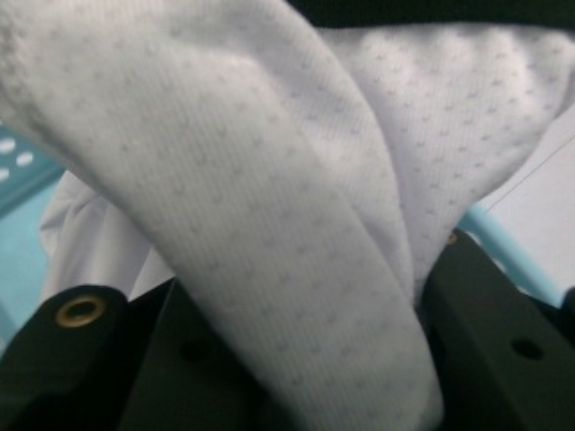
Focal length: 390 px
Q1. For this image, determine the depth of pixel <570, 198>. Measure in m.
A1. 0.255 m.

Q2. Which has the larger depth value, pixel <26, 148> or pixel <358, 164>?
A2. Pixel <26, 148>.

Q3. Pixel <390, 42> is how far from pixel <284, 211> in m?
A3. 0.039 m.

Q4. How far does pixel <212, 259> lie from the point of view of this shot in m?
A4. 0.057 m.

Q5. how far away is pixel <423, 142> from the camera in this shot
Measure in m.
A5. 0.072 m.

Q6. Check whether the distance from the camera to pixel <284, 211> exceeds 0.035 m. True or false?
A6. True.

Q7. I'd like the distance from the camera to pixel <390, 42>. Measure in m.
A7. 0.071 m.

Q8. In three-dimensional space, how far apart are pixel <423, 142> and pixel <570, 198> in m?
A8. 0.243 m.

